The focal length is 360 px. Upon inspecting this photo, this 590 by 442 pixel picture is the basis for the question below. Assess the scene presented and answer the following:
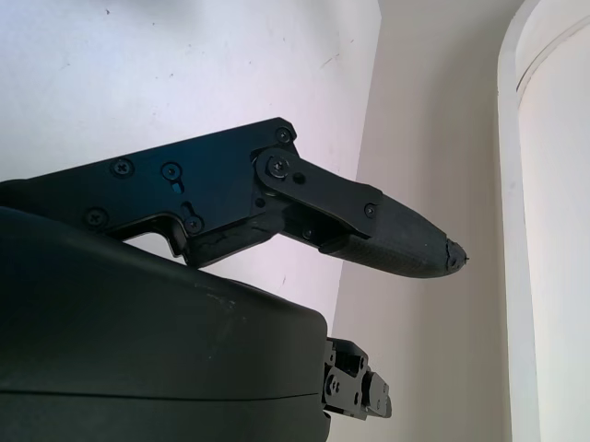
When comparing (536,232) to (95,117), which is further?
(536,232)

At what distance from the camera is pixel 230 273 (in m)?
0.34

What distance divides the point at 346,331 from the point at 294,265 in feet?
0.72

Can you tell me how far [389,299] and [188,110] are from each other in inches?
18.49

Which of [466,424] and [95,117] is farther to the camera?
[466,424]

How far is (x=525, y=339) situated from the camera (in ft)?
1.65

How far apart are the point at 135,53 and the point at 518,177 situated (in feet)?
1.96

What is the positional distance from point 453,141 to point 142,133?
2.166ft

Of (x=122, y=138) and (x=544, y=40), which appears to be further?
(x=544, y=40)

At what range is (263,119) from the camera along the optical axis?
37.2 centimetres

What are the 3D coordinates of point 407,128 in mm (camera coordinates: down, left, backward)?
(-199, -222, -769)

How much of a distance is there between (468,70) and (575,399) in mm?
651

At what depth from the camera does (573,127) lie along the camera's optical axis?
2.346 feet

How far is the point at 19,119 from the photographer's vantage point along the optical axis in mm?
172

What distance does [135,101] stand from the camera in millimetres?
233

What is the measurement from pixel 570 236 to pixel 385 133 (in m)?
0.39

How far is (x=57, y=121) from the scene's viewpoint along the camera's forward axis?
0.19 m

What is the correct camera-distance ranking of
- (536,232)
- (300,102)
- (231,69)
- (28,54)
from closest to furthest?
(28,54) → (231,69) → (300,102) → (536,232)

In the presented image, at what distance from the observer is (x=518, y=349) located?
497 mm

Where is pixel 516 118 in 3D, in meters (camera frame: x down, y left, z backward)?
(-0.185, -0.381, -0.640)

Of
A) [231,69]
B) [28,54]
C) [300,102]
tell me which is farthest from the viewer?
[300,102]

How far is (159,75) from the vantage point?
0.25 metres

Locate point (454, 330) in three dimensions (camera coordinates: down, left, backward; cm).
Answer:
(17.7, -24.9, -58.9)
